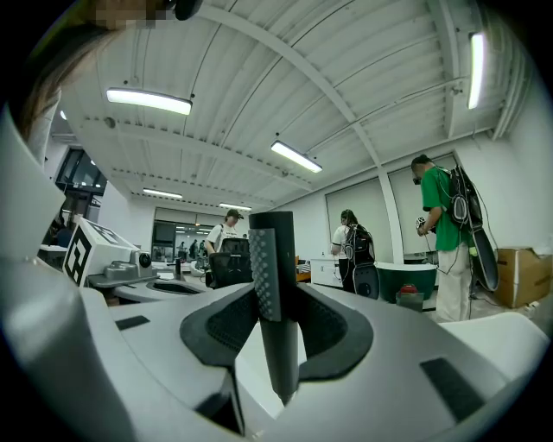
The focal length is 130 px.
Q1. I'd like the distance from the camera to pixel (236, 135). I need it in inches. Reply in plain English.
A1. The range from the camera to pixel (236, 135) is 78.2 in.

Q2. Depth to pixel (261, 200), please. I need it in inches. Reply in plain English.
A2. The depth of pixel (261, 200) is 191.2 in.

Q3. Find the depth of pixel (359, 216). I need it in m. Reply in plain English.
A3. The camera is separated from pixel (359, 216) by 2.930 m.

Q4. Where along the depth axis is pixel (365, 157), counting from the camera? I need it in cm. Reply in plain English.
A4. Pixel (365, 157) has a depth from the camera of 248.9 cm.

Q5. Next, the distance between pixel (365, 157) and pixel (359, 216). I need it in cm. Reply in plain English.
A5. distance from pixel (365, 157) to pixel (359, 216) is roughly 140.0 cm

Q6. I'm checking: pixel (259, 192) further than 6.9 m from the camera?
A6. No.

